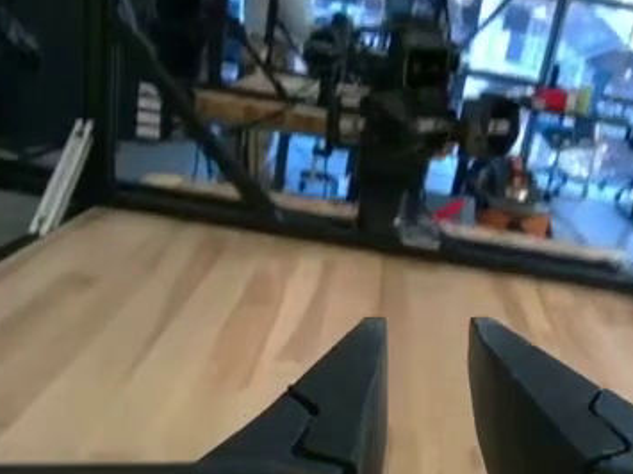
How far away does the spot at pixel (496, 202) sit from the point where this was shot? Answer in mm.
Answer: 2716 millimetres
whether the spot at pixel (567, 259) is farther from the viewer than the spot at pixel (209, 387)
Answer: Yes
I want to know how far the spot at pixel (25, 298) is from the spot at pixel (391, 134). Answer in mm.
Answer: 362 millimetres
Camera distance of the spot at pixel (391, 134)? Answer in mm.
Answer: 568 millimetres
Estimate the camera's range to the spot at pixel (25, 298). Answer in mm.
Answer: 538 millimetres
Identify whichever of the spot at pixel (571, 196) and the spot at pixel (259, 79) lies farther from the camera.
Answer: The spot at pixel (571, 196)
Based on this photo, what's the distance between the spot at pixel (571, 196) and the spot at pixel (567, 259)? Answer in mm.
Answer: 4095 millimetres
